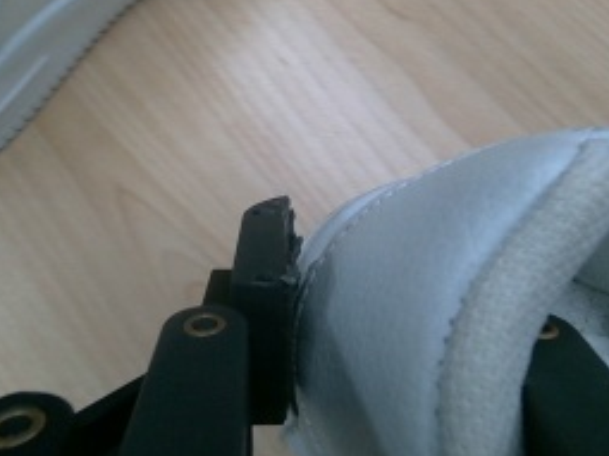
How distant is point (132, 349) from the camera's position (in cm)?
18.4

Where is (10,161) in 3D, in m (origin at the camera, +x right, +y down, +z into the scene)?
(-0.116, -0.026, 0.201)

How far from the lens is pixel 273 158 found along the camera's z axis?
19.4 cm

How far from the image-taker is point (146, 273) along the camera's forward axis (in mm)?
189

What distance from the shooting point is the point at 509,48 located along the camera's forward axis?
198 mm

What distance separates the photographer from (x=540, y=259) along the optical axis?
68 millimetres

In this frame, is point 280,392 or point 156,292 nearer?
point 280,392

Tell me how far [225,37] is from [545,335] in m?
0.173

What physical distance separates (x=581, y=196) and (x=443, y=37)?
148 mm

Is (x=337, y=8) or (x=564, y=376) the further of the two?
(x=337, y=8)

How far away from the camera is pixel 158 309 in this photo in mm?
186

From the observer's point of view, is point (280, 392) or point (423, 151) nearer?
point (280, 392)

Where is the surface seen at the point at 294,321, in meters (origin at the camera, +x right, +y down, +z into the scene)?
(-0.002, 0.016, 0.090)

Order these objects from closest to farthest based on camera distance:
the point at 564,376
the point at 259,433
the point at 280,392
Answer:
1. the point at 564,376
2. the point at 280,392
3. the point at 259,433

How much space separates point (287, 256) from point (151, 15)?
161mm

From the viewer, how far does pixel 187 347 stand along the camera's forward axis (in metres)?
0.070

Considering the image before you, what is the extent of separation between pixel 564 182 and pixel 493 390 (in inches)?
1.16

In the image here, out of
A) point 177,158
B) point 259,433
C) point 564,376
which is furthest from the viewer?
point 177,158

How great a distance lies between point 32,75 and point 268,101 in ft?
0.288

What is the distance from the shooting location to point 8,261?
19.4 cm

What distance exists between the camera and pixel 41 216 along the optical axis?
0.196 meters

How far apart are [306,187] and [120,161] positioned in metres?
0.073

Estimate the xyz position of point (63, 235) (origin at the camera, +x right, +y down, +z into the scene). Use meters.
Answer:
(-0.091, 0.003, 0.194)
